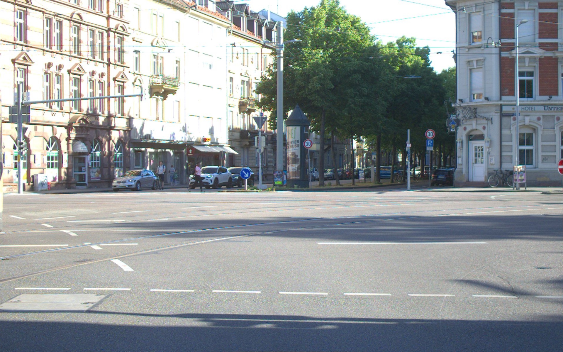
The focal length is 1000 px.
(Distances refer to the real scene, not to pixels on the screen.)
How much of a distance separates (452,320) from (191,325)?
2471 mm

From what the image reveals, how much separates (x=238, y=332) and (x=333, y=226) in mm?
12196

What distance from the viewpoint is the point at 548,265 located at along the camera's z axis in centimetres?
1411

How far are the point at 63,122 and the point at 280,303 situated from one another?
2268 inches

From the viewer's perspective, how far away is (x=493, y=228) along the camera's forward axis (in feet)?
67.9

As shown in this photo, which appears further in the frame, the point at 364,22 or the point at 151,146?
the point at 151,146

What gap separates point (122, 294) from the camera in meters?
10.7

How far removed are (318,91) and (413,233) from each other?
48.7 meters

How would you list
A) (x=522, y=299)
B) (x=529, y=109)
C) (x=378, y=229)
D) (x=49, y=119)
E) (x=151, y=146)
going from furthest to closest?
(x=151, y=146), (x=49, y=119), (x=529, y=109), (x=378, y=229), (x=522, y=299)

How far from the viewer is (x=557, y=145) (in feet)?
189

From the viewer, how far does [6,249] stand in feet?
51.2

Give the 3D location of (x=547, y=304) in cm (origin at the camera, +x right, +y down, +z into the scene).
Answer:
(281, 137, 1053)

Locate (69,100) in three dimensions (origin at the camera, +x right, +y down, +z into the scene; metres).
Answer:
(-14.05, -4.78, 67.27)

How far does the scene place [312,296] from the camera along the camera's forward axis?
10734 millimetres

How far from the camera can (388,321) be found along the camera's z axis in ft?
30.4

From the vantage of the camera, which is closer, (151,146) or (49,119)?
(49,119)

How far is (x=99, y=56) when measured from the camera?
7095cm

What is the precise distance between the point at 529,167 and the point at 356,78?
18777 millimetres

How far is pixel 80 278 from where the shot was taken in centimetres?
1186

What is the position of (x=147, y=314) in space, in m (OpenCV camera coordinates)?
(-1.24, 1.32, 9.40)

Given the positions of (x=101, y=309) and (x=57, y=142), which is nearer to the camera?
(x=101, y=309)

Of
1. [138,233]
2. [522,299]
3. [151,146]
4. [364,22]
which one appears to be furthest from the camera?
[151,146]

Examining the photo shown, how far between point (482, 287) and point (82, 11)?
60.1 m
